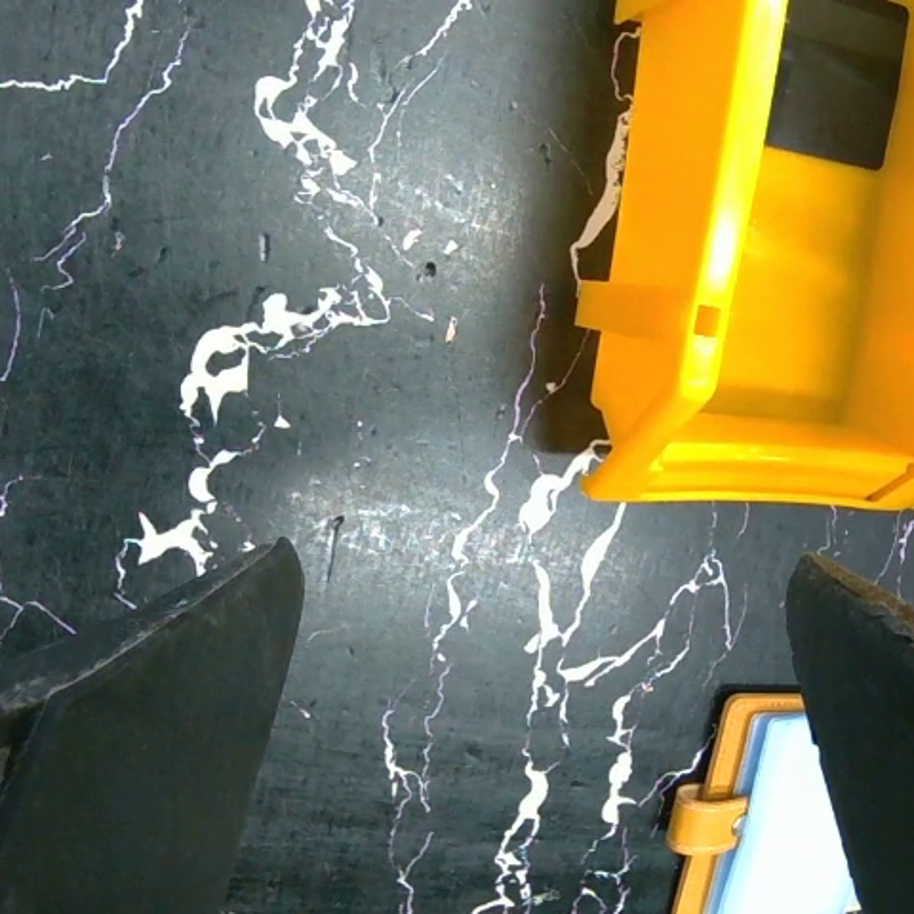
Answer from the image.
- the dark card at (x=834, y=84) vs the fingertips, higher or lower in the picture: Higher.
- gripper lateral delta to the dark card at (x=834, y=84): Right: 0.097 meters.
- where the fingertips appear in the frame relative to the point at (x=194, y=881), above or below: Above.
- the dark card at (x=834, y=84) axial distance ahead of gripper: 0.189 meters.
